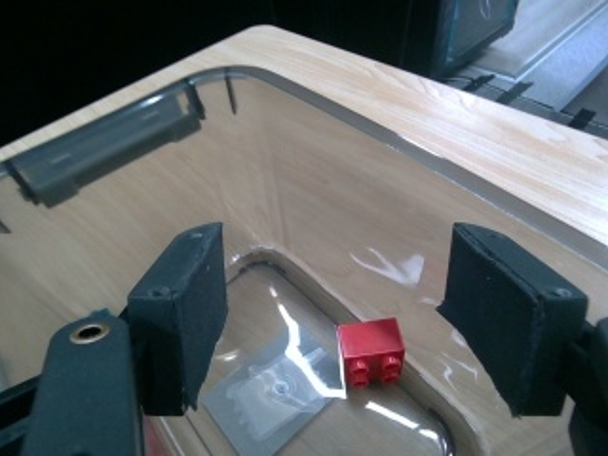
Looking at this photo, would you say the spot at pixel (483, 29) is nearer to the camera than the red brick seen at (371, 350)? nope
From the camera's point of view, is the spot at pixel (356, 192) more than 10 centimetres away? yep
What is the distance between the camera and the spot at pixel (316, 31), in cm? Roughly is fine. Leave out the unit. 144
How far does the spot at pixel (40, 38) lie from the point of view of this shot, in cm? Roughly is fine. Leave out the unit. 87
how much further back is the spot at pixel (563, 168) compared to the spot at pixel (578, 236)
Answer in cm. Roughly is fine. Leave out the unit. 20
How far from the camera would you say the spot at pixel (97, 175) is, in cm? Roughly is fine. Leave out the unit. 21
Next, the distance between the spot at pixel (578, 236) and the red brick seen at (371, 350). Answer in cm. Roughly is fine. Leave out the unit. 11
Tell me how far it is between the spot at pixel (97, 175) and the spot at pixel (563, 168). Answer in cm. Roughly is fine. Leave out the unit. 34
